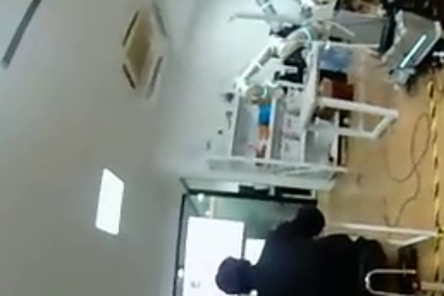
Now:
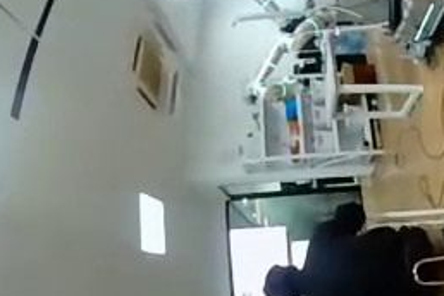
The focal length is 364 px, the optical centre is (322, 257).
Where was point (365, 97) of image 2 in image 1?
[339, 113]
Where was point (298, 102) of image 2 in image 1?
[273, 108]
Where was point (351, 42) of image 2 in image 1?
[337, 59]
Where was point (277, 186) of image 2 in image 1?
[236, 188]
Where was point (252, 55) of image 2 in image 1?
[236, 55]
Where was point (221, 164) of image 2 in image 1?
[186, 156]
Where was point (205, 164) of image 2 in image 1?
[171, 153]
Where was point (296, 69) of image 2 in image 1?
[277, 76]
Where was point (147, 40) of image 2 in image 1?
[142, 18]
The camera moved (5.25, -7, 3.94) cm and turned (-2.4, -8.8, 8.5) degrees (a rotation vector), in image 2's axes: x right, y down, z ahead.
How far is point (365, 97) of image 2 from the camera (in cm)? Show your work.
Same point in image 1: (339, 113)
Lens distortion: too large to triangulate
Depth ≈ 435.4 cm
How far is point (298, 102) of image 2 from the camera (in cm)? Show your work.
Same point in image 1: (273, 108)
Lens distortion: too large to triangulate
Depth ≈ 437.4 cm
